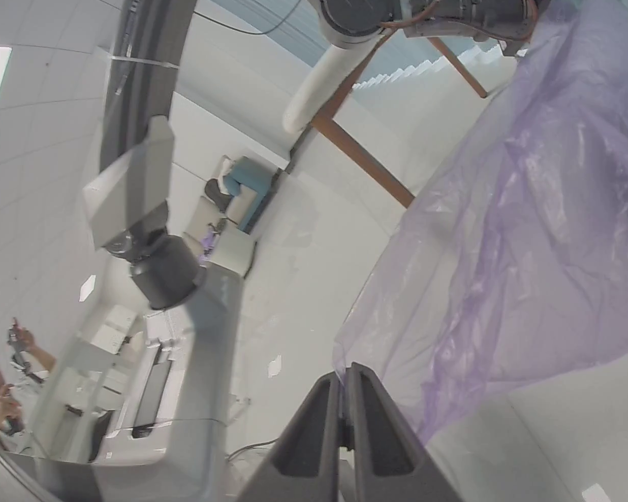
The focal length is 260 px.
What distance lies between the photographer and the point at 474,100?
706 millimetres

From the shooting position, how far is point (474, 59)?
79.7cm

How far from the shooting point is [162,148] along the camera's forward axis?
9.72 inches

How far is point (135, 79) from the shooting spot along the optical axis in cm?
18.9

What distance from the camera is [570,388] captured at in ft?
0.754

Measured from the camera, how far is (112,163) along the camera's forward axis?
0.219m

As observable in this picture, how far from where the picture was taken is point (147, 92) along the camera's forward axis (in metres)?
0.205

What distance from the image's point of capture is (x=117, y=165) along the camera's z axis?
22.0 centimetres
